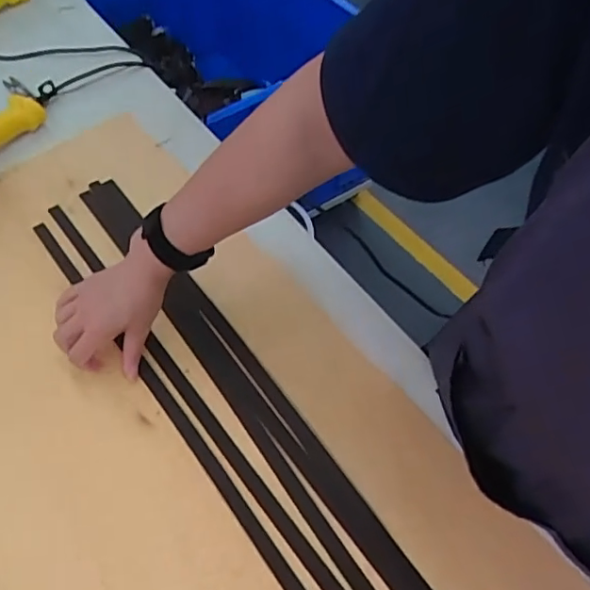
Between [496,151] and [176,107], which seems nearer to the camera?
[496,151]

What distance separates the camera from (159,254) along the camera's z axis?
490mm

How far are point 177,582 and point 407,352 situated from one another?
0.307 meters

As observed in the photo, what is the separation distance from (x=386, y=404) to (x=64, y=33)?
88.6cm

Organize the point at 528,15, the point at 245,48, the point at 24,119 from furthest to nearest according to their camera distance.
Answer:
the point at 245,48 → the point at 24,119 → the point at 528,15

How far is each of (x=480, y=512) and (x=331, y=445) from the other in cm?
13.6

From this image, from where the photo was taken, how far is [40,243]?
2.180ft

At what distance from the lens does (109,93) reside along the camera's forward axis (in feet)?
2.630

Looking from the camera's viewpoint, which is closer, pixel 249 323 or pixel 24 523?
pixel 24 523

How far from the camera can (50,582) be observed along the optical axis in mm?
459

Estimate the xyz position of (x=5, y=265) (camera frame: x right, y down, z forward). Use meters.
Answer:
(-0.356, -0.037, 0.653)

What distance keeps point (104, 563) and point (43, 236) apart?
1.313ft

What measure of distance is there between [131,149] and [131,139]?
0.017 metres

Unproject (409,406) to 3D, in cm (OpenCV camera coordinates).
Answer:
(10.7, 10.8, 55.4)

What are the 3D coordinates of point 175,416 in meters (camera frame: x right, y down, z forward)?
(-0.120, 0.121, 0.546)

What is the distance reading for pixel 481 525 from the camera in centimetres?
49.9

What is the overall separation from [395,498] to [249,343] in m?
0.209

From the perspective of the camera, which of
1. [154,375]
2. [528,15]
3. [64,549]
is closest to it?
[528,15]

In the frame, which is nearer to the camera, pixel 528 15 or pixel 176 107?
pixel 528 15

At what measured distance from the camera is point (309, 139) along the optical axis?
0.403 meters

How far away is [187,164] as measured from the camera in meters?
0.746

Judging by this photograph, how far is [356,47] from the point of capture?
13.12 inches

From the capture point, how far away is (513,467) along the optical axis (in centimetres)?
42.6
